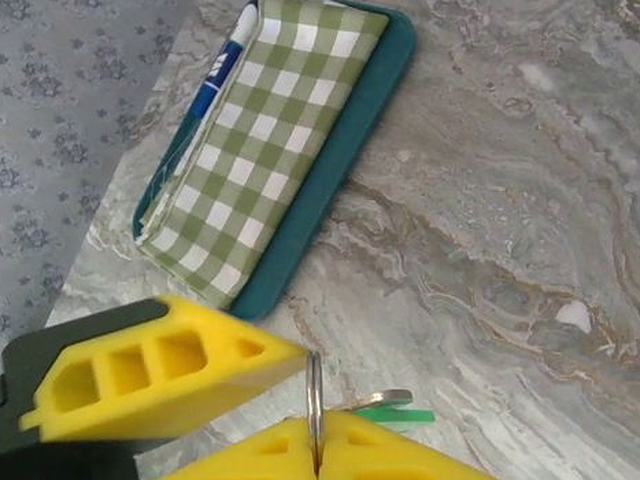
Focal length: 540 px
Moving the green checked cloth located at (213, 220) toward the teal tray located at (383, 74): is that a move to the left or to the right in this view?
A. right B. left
A
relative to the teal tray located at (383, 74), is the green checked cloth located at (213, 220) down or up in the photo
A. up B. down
B
